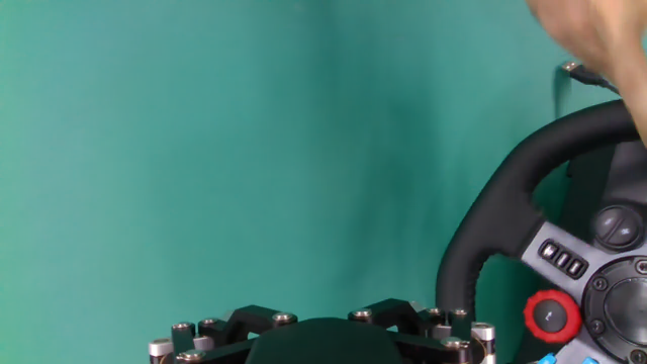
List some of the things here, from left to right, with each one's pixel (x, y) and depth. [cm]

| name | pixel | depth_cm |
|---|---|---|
| black steering wheel | [503, 218] | 34.4 |
| black USB cable | [576, 71] | 43.6 |

